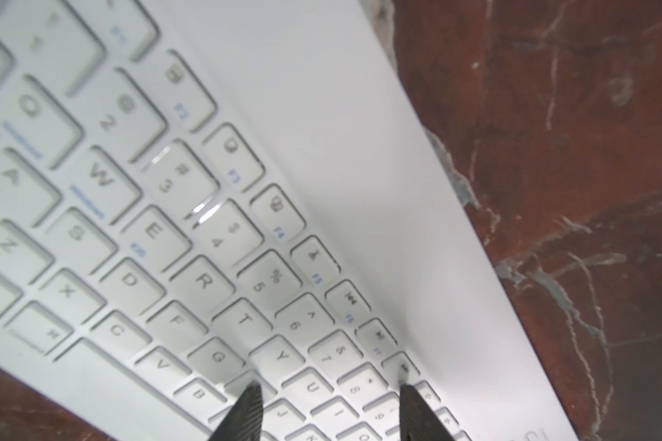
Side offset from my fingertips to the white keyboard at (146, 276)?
0.053 metres to the left, roughly.
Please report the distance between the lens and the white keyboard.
Approximately 0.079 metres.
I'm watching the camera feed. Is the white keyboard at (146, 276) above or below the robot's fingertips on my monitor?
In the frame, the white keyboard at (146, 276) is above the robot's fingertips.
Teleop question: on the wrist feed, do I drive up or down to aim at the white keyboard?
Up, as the camera sees it.
